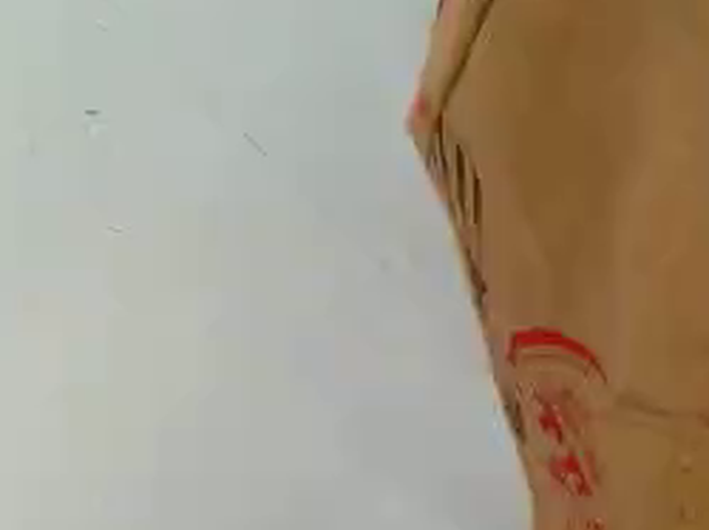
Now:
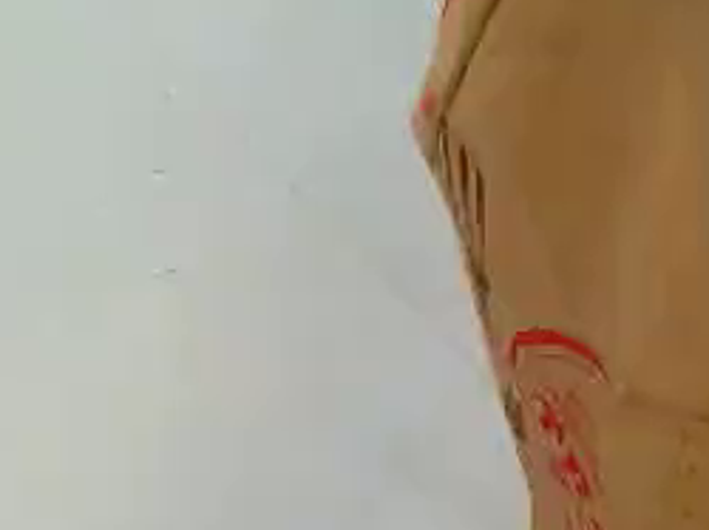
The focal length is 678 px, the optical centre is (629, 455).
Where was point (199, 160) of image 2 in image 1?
[140, 98]
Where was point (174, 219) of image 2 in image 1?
[114, 167]
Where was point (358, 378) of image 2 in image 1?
[325, 348]
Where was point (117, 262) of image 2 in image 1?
[53, 216]
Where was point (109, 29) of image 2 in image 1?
out of view
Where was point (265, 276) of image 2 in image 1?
[218, 232]
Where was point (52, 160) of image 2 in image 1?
out of view
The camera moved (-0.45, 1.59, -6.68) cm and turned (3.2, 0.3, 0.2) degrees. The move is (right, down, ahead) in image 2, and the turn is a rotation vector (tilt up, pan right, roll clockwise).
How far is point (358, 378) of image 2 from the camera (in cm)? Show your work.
Same point in image 1: (325, 348)
Lens distortion: small
Without the rotation = (325, 348) rotated by (-3.2, -0.3, -0.2) degrees = (323, 387)
Parallax in x = 323 - 358 = -35 px
Pixels from centre = 323 - 629 = -306 px
Depth = (focal length · move right - pixels from centre · move ahead) / parallax = (678 · (-0.45) - (-306) · (-6.68)) / (-35) = (-305.1 - 2044.08) / (-35) = -2349.18 / (-35) = 67.1 cm
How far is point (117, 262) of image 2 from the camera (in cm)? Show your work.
Same point in image 1: (53, 216)
Lens distortion: too large to triangulate
Depth ≈ 65.7 cm
